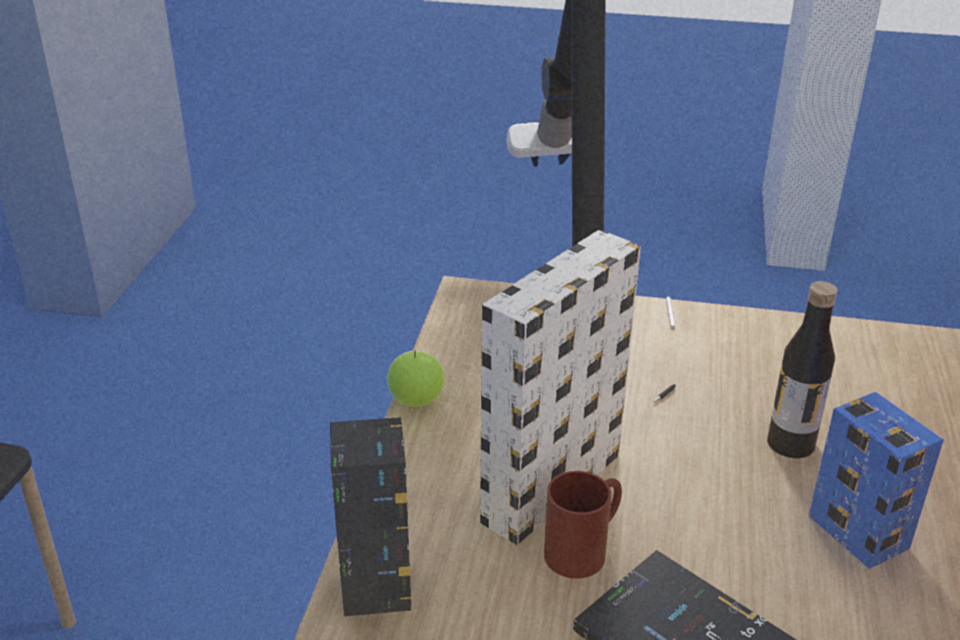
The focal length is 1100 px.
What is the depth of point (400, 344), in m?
3.170
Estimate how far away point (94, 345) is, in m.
3.155
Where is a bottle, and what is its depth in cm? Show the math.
Pixel: (804, 378)
Edges: (781, 364), (831, 375)
Apparent span = sqrt((831 - 781)**2 + (375 - 364)**2) = 51 px
Physical span ~ 5.8 cm
Distance from the camera = focal length * physical span / apparent span = 1100 * 5.8 / 51 = 125.1 cm
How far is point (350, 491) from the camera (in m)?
1.061
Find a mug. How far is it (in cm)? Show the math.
Pixel: (579, 532)
Edges: (564, 576), (589, 472)
Apparent span = sqrt((589 - 564)**2 + (576 - 472)**2) = 107 px
Physical span ~ 11.6 cm
Distance from the camera = focal length * physical span / apparent span = 1100 * 11.6 / 107 = 119.3 cm
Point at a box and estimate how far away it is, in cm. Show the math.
Pixel: (554, 378)
Edges: (536, 528), (563, 253)
Apparent span = sqrt((563 - 536)**2 + (528 - 253)**2) = 276 px
Physical span ~ 32.0 cm
Distance from the camera = focal length * physical span / apparent span = 1100 * 32.0 / 276 = 127.5 cm
